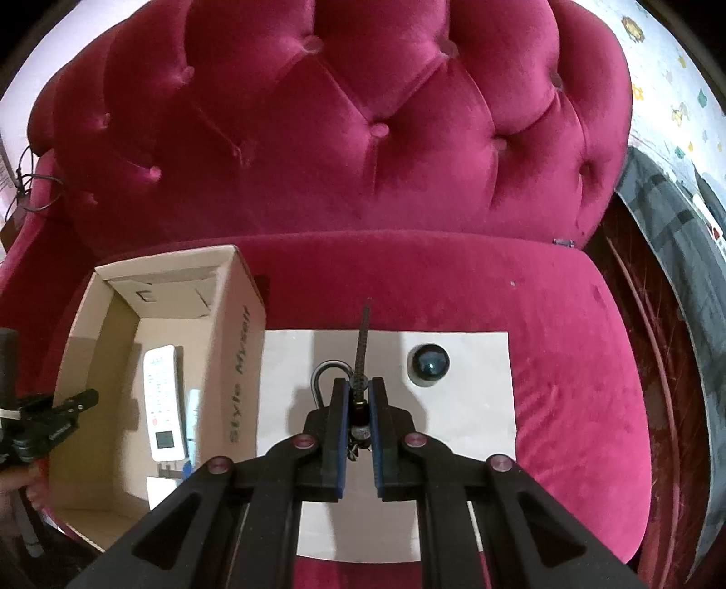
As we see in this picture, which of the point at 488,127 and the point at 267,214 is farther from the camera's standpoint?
the point at 267,214

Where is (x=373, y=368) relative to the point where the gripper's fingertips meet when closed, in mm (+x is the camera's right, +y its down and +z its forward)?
(15, 21, 156)

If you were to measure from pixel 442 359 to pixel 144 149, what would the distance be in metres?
0.509

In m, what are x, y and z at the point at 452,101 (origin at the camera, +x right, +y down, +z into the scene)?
(0.118, -0.265, 0.261)

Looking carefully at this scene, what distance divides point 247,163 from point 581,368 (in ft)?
1.712

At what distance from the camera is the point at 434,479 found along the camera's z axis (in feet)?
0.197

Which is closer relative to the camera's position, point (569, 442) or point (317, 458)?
point (317, 458)

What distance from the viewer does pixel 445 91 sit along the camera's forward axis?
0.828 feet

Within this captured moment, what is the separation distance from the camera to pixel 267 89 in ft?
0.819

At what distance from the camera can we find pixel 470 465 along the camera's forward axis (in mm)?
69

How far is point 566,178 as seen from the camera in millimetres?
314

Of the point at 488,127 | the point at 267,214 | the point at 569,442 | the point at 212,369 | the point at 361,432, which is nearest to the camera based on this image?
the point at 361,432

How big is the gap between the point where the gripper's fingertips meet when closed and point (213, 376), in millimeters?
115

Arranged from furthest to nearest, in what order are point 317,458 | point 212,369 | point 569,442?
point 569,442
point 212,369
point 317,458

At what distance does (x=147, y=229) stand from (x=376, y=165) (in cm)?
41.6

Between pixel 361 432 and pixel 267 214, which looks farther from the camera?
pixel 267 214

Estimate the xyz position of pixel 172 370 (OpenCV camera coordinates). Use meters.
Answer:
(-0.207, 0.064, 0.257)

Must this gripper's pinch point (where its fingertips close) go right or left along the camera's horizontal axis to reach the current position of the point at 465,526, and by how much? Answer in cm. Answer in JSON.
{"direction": "right", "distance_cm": 2.2}

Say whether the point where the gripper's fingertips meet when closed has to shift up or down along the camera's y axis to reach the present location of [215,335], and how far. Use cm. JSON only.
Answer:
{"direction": "up", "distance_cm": 2.0}

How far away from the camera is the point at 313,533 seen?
0.661 feet

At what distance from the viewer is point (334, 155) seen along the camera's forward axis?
0.321 metres

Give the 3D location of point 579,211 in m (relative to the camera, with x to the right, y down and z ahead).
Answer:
(0.392, -0.180, 0.354)

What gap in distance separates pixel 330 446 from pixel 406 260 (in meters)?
0.317

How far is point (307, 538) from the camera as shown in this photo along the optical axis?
0.198 metres

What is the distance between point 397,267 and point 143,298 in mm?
337

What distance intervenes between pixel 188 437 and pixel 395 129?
43.4 centimetres

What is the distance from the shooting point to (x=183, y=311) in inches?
11.92
